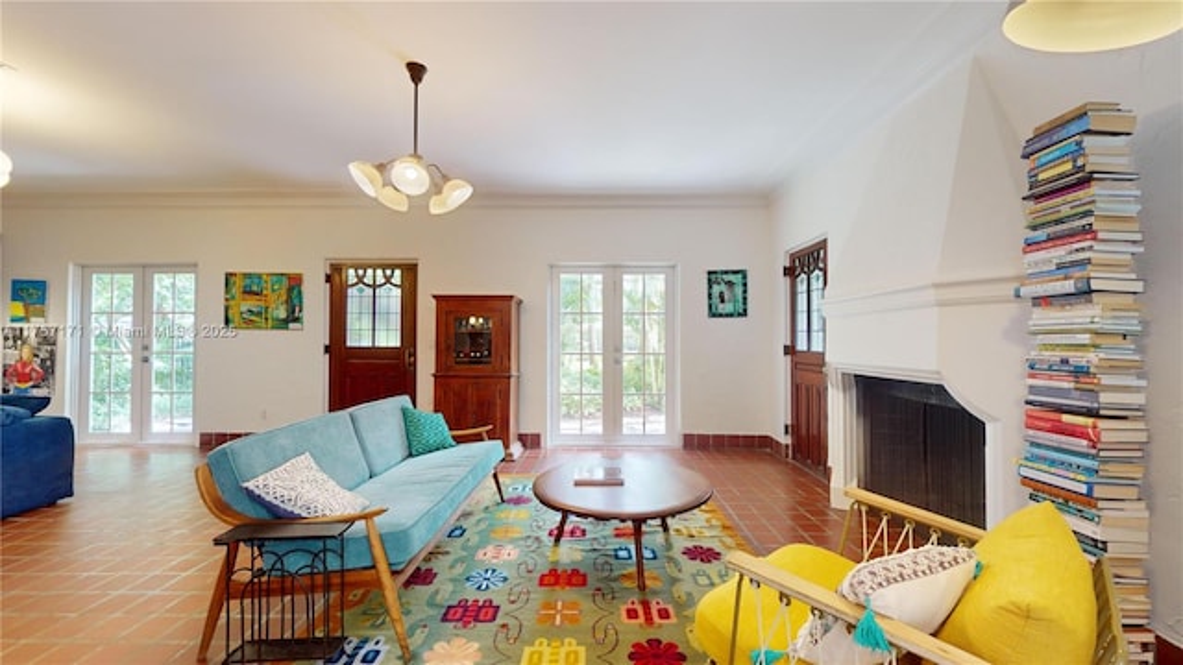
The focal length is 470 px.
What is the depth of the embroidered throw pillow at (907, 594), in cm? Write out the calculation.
Edge pixels: (838, 589), (966, 589)
Physical size: about 29.5 cm
Apparent size = 966 - 838 = 128 px
Depth = focal length * physical size / apparent size = 470 * 29.5 / 128 = 108.3 cm
